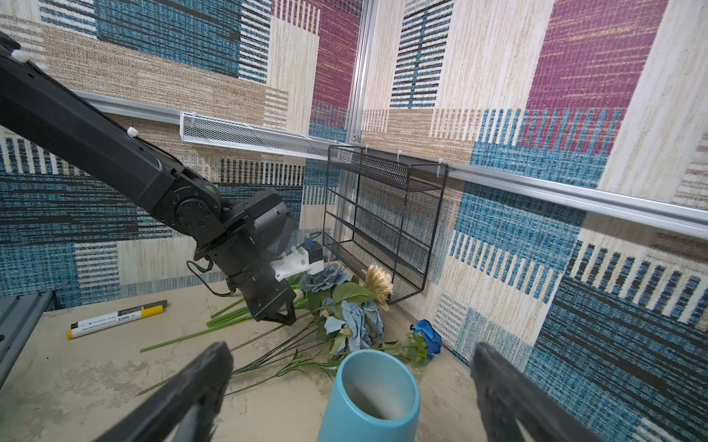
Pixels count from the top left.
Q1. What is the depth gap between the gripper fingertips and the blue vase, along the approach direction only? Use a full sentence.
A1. Counting only the direction the gripper points, the blue vase is ahead of the jaw tips by 89 mm.

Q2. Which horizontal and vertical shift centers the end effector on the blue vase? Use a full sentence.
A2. The horizontal and vertical correction to target the blue vase is 31 mm right and 153 mm down.

